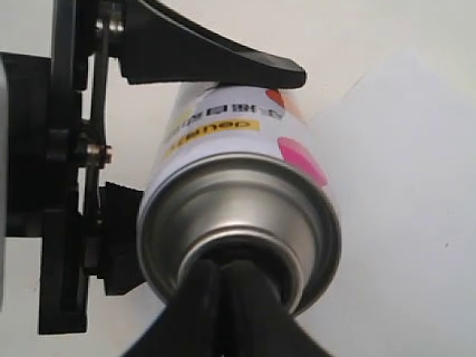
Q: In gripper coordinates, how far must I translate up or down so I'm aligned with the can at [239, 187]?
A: Up 21 mm.
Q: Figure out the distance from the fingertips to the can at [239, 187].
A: Roughly 37 mm.
